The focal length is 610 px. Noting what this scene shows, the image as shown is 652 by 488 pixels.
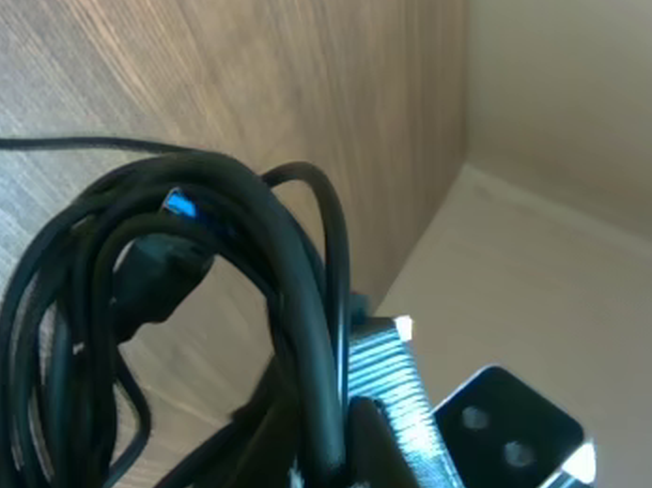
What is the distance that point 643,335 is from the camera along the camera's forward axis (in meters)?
0.803

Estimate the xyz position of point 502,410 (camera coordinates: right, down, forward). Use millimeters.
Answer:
(57, 54, 200)

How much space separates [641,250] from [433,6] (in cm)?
49.0

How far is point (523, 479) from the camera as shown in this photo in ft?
0.604

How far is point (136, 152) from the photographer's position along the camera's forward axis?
33.4cm

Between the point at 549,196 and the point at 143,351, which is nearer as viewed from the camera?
the point at 143,351

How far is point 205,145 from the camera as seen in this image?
1.256ft

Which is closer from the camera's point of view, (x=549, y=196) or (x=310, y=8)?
(x=310, y=8)

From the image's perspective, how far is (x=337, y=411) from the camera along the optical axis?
83 millimetres

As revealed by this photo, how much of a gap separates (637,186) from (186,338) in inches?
23.95

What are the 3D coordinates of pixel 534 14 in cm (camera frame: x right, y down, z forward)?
(21.8, -24.0, 62.2)

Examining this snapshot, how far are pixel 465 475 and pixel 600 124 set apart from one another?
2.070 ft

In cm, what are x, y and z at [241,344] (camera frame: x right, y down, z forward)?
(-7.5, 8.8, 54.5)

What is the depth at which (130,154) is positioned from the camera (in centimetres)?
33.0

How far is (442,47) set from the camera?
0.649 m

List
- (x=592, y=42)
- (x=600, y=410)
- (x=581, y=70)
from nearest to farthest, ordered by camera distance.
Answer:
(x=592, y=42) < (x=581, y=70) < (x=600, y=410)

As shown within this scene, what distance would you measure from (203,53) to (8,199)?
13.4cm

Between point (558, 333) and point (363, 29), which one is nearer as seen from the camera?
point (363, 29)

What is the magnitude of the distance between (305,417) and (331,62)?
0.420 meters

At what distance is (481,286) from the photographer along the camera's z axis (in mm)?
864

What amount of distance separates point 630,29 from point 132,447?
0.581 meters

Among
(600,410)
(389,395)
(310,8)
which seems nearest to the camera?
(389,395)

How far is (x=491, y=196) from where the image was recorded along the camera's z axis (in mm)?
918
